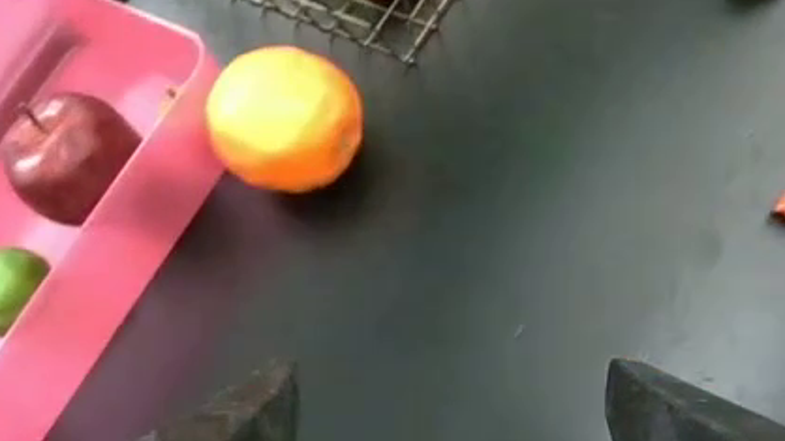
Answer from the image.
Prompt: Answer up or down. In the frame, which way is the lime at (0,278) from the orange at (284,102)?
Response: down

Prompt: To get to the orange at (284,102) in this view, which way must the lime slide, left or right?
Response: right

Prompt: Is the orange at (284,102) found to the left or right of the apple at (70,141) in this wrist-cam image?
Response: right

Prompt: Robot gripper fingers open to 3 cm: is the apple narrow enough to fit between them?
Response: no

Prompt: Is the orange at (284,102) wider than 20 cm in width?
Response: no

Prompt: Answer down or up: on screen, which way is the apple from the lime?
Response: up

